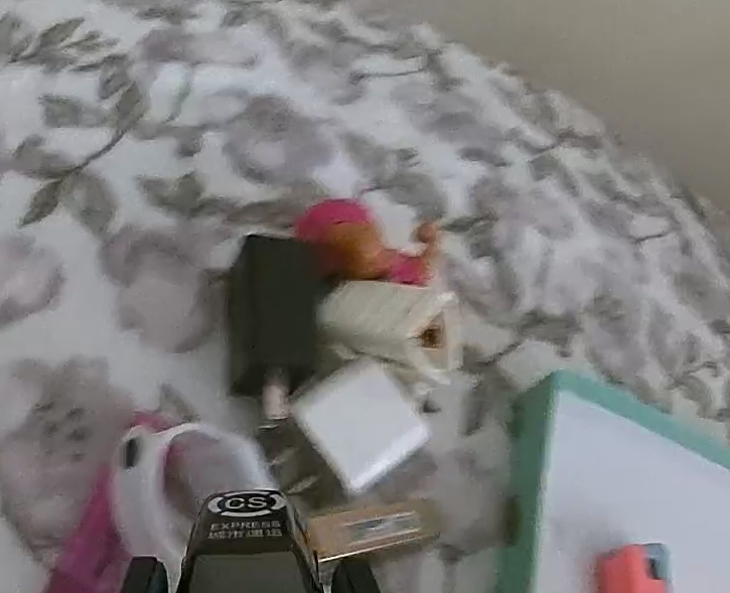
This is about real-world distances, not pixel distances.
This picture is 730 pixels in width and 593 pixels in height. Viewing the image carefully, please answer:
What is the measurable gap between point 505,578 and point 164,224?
0.208 metres

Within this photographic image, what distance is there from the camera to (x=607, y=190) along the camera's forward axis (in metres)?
0.412

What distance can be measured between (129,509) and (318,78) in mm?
270

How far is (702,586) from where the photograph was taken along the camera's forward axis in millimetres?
278

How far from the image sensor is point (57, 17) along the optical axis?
31.2 centimetres

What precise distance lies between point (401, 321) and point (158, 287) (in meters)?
0.100

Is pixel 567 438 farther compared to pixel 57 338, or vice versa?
pixel 567 438

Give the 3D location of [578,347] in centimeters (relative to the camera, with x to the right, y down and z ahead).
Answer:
(11.6, 2.3, 32.0)

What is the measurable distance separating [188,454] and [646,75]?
46.7 centimetres

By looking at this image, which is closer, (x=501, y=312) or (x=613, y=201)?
(x=501, y=312)

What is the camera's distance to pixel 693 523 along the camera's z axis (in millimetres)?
295

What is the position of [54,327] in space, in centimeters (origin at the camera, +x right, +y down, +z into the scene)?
(-11.8, 0.9, 21.7)

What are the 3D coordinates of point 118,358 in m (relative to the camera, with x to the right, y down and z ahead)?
(-0.093, 0.022, 0.221)

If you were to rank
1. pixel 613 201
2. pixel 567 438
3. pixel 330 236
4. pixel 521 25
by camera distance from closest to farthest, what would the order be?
pixel 330 236 < pixel 567 438 < pixel 613 201 < pixel 521 25

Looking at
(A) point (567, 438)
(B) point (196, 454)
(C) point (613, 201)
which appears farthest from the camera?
(C) point (613, 201)

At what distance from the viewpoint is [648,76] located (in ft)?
1.509

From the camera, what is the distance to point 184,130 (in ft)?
0.937

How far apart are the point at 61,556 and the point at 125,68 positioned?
251 millimetres

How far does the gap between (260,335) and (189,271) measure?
6.3cm

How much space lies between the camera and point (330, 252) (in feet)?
0.818

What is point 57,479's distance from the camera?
0.620 feet

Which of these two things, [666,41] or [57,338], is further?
[666,41]

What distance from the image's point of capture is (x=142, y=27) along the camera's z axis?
328 millimetres
